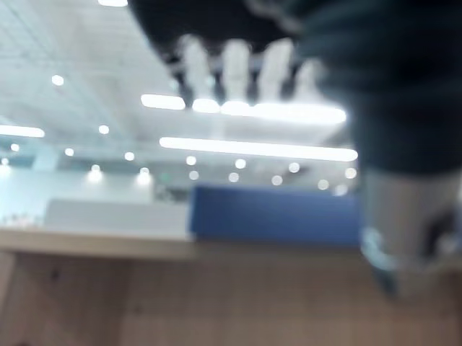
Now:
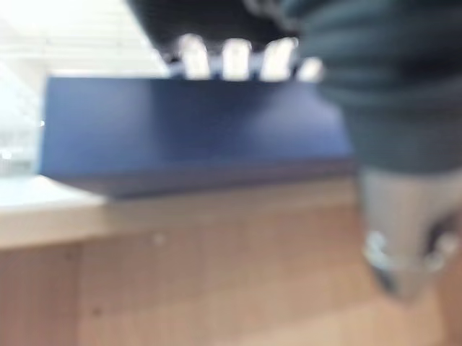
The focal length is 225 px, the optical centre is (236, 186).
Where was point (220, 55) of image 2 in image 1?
moved
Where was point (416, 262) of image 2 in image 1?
moved
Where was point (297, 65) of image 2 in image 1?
on the gripper
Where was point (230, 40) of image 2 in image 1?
moved
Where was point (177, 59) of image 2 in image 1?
on the gripper
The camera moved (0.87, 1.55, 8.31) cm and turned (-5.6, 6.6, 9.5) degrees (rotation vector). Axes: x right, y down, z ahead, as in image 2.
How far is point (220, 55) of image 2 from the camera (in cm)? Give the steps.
Same point in image 1: it moved, so can't triangulate
Estimated depth ≈ 9.9 cm
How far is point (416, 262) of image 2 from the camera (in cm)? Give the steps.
Same point in image 1: it moved, so can't triangulate
Estimated depth ≈ 7.5 cm
